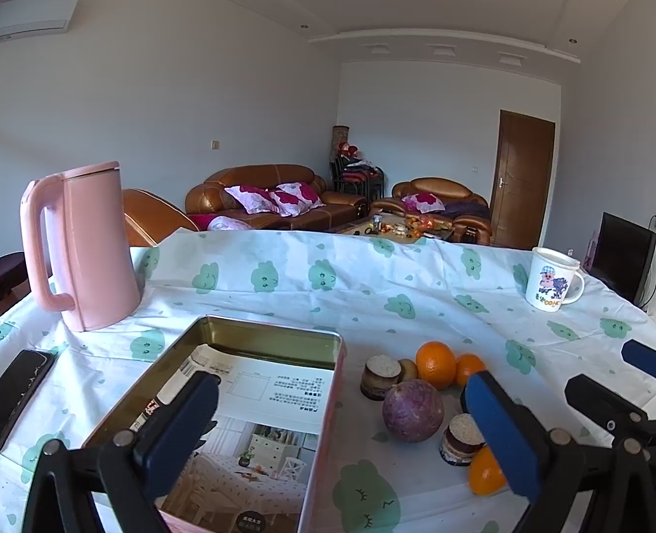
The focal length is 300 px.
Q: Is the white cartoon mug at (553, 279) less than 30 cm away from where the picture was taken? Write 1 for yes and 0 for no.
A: 0
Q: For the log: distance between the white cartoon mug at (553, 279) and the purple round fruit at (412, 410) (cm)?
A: 39.8 cm.
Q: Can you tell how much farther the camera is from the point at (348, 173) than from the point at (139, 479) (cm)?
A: 410.1 cm.
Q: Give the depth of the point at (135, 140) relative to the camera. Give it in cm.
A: 194.2 cm.
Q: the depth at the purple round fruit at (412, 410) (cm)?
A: 18.7 cm.
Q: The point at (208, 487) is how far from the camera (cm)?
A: 15.0 cm.
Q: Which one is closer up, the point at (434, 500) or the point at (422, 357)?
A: The point at (434, 500).
